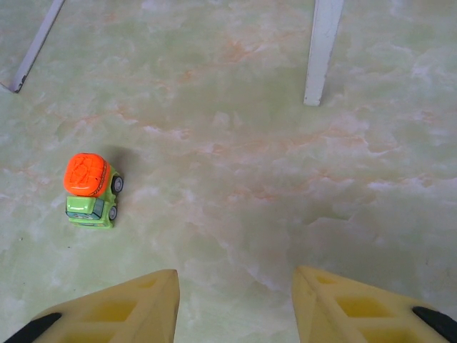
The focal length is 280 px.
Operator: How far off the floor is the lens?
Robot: about 19.2 centimeters
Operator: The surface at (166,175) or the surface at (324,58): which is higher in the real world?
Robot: the surface at (324,58)
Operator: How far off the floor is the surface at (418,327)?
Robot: about 12.3 centimeters
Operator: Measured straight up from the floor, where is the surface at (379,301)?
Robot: about 11.4 centimeters
